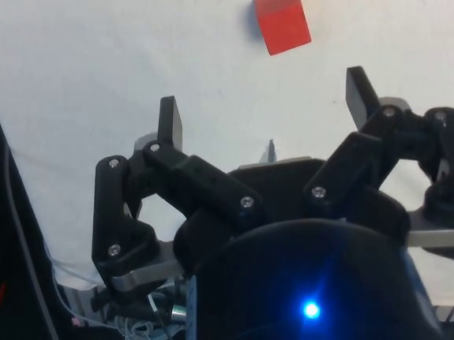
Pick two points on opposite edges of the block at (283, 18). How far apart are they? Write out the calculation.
Physical size: about 4.7 cm
Edges: (260, 27), (303, 12)
Size in pixels = sqrt((303 - 260)^2 + (27 - 12)^2) = 46 px
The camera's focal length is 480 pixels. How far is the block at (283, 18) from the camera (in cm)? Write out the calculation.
Distance = focal length * physical size / size in pixels = 480 * 4.7 / 46 = 49.0 cm
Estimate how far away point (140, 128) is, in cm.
67.9
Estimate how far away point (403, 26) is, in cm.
57.5
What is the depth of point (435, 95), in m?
0.64
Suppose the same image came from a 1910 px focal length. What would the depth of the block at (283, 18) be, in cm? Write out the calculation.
Distance = focal length * physical size / size in pixels = 1910 * 4.7 / 46 = 195.2 cm
